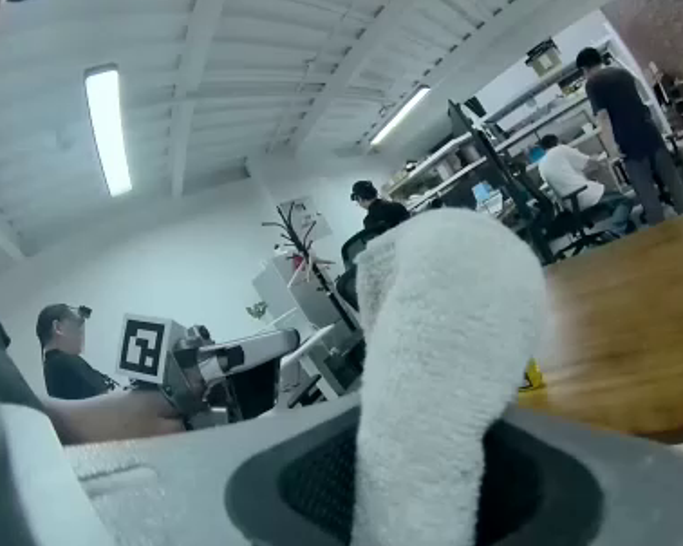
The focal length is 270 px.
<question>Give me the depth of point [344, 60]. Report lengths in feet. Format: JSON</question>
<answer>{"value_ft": 8}</answer>
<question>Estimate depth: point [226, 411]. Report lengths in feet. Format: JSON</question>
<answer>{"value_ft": 1}</answer>
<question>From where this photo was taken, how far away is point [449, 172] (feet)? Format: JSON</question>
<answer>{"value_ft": 12}</answer>
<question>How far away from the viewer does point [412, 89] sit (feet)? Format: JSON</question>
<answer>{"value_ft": 11}</answer>
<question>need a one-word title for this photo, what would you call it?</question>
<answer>Workshop</answer>
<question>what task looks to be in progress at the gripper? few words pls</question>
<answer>Handling a white towel</answer>
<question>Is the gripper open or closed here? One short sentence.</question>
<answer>I can't tell, because the jaws aren't clearly visible in this view.</answer>
